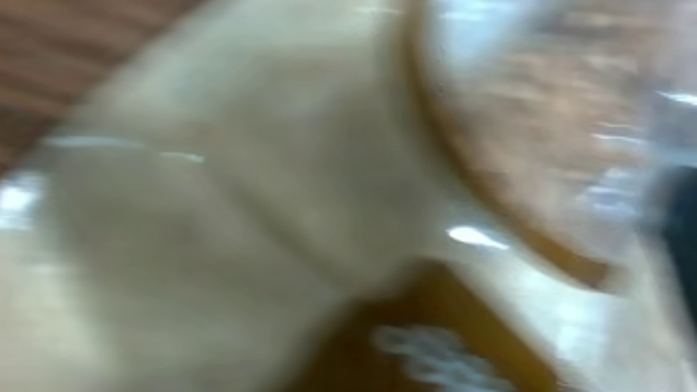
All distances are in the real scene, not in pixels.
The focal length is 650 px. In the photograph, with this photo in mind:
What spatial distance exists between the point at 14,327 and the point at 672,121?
147mm

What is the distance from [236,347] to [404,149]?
0.142ft

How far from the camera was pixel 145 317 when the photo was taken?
0.303 feet

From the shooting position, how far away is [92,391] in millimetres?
91

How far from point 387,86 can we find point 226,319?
45mm

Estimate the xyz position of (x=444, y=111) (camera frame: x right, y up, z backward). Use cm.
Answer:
(1.7, 1.5, -11.3)

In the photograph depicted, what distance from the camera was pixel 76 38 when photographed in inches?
3.03

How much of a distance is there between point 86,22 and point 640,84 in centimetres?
11.7

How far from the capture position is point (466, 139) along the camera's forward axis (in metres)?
0.118

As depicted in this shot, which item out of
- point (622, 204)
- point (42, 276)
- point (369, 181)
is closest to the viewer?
point (42, 276)

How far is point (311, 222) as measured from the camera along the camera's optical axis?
10.4 cm

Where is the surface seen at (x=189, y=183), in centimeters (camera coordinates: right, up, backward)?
(-2.3, 0.2, -9.0)

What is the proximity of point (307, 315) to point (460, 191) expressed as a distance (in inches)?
1.47

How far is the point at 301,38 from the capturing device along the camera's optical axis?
94mm

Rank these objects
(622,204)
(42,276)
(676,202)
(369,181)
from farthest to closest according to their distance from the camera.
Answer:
(622,204) > (676,202) > (369,181) > (42,276)

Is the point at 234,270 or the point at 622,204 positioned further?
the point at 622,204

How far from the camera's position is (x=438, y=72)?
0.360 ft

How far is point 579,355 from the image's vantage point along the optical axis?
16.3 cm

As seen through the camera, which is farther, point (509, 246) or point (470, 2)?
point (509, 246)

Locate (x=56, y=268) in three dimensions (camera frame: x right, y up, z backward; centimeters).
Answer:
(-3.9, -1.0, -8.4)

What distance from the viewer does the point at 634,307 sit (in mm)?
165

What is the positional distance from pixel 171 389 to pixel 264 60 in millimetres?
52

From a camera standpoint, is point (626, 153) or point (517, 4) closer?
point (517, 4)
